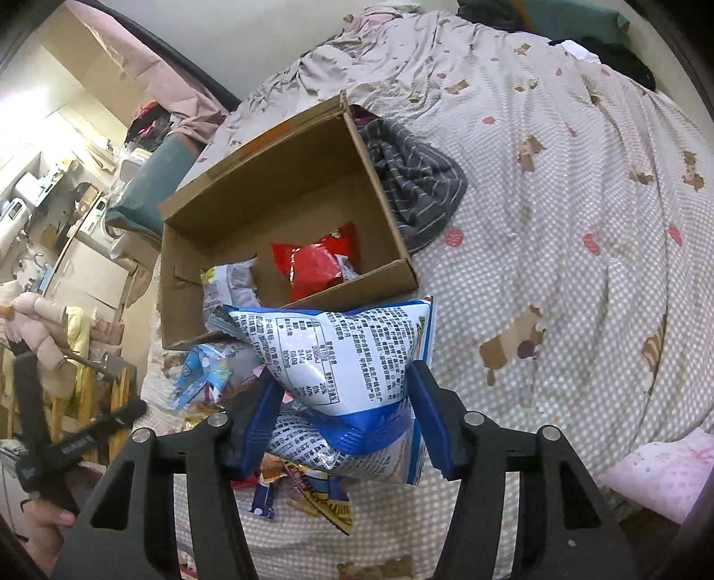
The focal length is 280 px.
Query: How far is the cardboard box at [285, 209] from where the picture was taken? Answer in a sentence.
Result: The picture puts the cardboard box at [285, 209] at a depth of 36.9cm.
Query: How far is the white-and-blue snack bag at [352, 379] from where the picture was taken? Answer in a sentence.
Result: The picture puts the white-and-blue snack bag at [352, 379] at a depth of 10.0cm.
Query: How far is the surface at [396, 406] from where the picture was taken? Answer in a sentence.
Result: The picture puts the surface at [396, 406] at a depth of 10.5cm.
